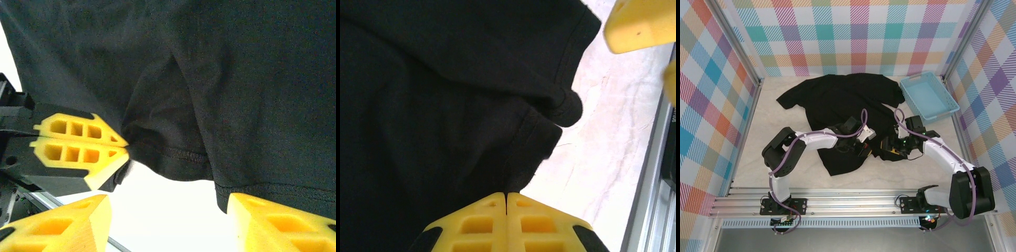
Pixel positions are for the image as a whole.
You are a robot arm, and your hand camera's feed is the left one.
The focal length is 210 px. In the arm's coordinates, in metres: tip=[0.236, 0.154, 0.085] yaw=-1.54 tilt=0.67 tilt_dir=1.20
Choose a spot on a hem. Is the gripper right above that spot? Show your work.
Hem: at (184, 155)
Where the gripper would land: (222, 160)
Offset right in the image ≈ -0.031 m
Offset up in the image ≈ -0.002 m
Image right, in the arm's axes = (cos(yaw), sin(yaw)) = (cos(-1.54), sin(-1.54)) = (0.031, -1.000)
Image up, in the arm's axes = (-sin(yaw), cos(yaw)) = (1.000, 0.031)
Move = offset right × image right + offset up × image up = -0.031 × (0.031, -1.000) + (-0.002) × (1.000, 0.031) = (-0.003, 0.031) m
New position = tip + move = (0.236, 0.154) + (-0.003, 0.031) = (0.233, 0.185) m
Distance to move = √((-0.003)² + 0.031²) = 0.031 m
Lined up (within 0.02 m)? 0.031 ≥ 0.02, so no
